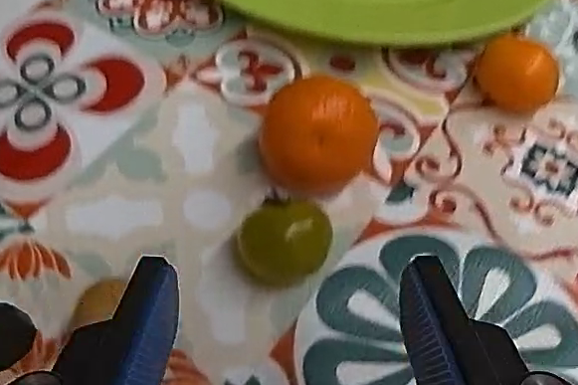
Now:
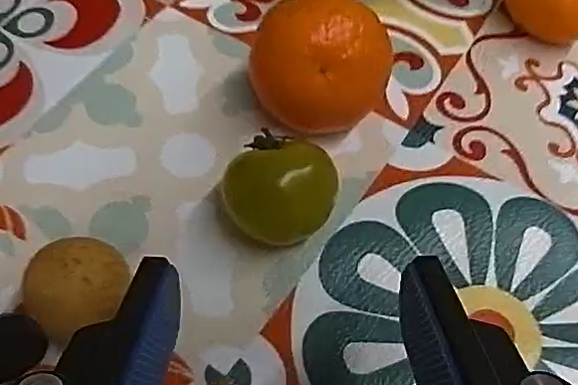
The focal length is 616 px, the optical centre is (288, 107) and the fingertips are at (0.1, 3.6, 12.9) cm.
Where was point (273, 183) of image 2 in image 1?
[280, 233]
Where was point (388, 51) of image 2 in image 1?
[374, 124]
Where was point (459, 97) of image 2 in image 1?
[434, 161]
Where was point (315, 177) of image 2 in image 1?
[314, 229]
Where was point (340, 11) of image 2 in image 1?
[335, 92]
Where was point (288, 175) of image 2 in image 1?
[292, 227]
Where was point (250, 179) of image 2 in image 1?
[260, 230]
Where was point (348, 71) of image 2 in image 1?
[341, 142]
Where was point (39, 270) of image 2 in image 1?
[85, 306]
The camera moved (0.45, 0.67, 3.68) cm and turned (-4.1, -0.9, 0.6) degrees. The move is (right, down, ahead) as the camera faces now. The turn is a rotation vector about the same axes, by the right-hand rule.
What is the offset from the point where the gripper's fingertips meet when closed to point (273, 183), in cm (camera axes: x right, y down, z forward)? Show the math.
In image 1: (280, 233)
Lens distortion: small
Corrected for the turn = (280, 233) rotated by (4.1, 0.9, -0.6) degrees = (291, 188)
Disparity in x = 291 - 273 = 18 px
Pixels from centre = 291 - 288 = 3 px
Depth = (focal length * move right - pixels from centre * move ahead) / disparity = (616 * 0.45 - 3 * 3.68) / 18 = (277.2 - 11.04) / 18 = 266.16 / 18 = 14.8 cm
Right of the camera = (x - centre x) * depth / focal length = (273 - 288) * 14.8 / 616 = -0.4 cm
Down from the camera = (y - centre y) * depth / focal length = (183 - 107) * 14.8 / 616 = 1.8 cm
From the fingertips = (right, down, depth) - fingertips = (-0.4, 1.8, 14.8) - (0.1, 3.6, 12.9) = (-0.5, -1.8, 1.9) cm
Between the fingers? no
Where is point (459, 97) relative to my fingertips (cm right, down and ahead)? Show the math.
In image 1: (434, 161)
Lens distortion: too large to triangulate
Depth by eye: about 19.4 cm
Right of the camera = (x - centre x) * depth / focal length = (459 - 288) * 19.4 / 616 = 5.4 cm
Down from the camera = (y - centre y) * depth / focal length = (97 - 107) * 19.4 / 616 = -0.3 cm
From the fingertips = (right, down, depth) - fingertips = (5.4, -0.3, 19.4) - (0.1, 3.6, 12.9) = (5.3, -3.9, 6.5) cm
Between the fingers? no
